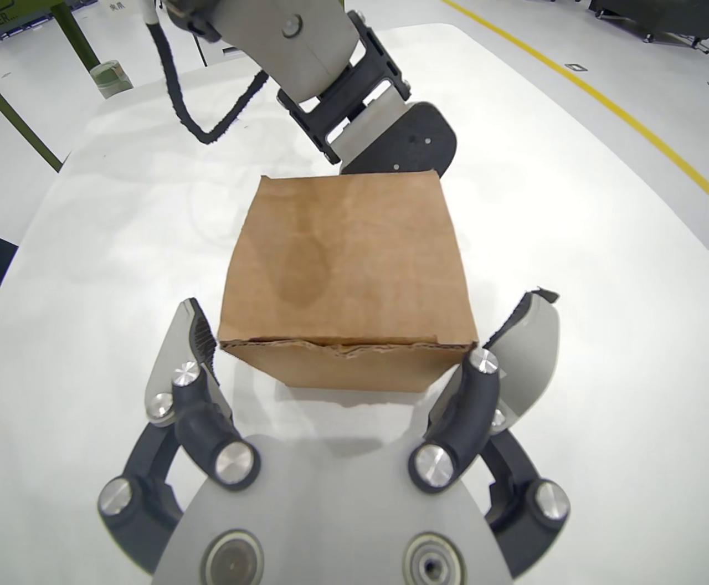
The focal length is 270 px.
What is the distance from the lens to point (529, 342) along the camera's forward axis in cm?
7.6

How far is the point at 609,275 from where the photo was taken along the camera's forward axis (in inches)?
6.61

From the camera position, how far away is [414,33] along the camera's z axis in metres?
0.401

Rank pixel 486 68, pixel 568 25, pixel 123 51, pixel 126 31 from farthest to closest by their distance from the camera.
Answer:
pixel 126 31, pixel 123 51, pixel 568 25, pixel 486 68

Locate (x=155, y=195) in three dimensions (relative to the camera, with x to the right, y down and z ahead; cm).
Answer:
(-19.1, -8.3, 25.9)

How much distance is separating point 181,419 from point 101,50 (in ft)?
14.433

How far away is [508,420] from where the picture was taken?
0.232 feet

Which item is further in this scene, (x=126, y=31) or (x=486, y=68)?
(x=126, y=31)

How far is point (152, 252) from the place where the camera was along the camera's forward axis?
0.220 meters

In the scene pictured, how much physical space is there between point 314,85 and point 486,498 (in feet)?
0.660

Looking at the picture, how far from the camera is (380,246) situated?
85mm

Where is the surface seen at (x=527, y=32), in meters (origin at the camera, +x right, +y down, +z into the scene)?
(1.476, -2.015, 1.974)

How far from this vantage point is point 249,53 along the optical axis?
9.4 centimetres

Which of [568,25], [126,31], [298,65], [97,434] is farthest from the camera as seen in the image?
[126,31]

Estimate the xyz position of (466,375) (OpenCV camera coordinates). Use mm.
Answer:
(33, 27, 73)

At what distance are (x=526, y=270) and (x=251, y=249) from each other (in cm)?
17.7

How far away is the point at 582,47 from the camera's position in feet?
5.870

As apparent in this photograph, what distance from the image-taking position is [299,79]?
105 millimetres

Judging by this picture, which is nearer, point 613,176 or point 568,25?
point 613,176

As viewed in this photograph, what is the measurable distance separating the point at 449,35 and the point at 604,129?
149.5cm

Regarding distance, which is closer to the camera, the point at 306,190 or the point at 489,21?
the point at 306,190

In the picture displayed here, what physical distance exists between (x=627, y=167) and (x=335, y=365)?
31.2cm

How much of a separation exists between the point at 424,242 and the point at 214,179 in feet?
0.823
